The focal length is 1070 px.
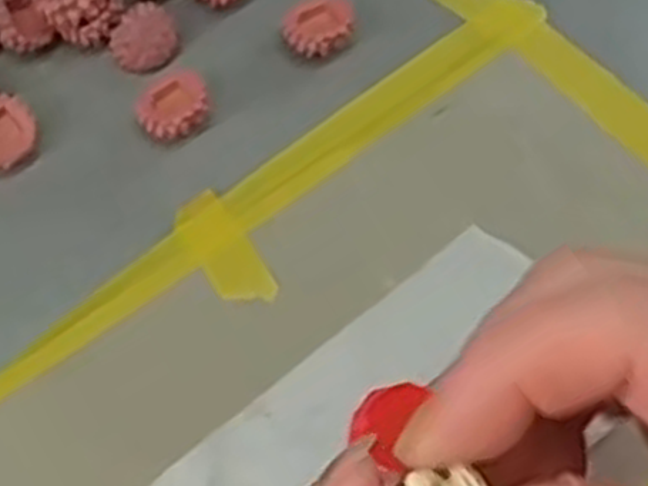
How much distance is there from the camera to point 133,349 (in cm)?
26.8

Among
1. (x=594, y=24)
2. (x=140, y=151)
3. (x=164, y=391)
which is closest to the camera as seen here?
(x=164, y=391)

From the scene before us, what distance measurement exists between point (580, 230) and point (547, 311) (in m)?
0.119

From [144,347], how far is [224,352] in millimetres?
20

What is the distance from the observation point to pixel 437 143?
30.3 centimetres

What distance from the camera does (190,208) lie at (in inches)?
11.29

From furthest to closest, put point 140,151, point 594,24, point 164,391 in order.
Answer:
1. point 594,24
2. point 140,151
3. point 164,391

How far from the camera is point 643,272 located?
19.7cm

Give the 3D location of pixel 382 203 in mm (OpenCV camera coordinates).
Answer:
(15, -11, 294)

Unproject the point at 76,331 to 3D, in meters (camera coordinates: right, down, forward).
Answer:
(-0.063, 0.022, 0.268)

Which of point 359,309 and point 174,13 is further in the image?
point 174,13

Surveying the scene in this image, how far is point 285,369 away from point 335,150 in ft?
0.207

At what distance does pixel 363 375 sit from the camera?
0.897 feet

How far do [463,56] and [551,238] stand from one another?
0.060 metres

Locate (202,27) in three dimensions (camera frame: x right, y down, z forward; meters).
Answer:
(-0.036, -0.064, 0.314)

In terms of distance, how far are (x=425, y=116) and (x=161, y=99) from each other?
0.242 feet

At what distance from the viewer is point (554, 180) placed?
1.005ft

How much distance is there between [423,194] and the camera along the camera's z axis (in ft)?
0.975

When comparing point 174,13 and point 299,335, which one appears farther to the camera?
point 174,13

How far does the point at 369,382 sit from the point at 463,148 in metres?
0.074

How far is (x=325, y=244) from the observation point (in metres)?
0.288

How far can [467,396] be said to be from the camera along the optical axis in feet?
0.621
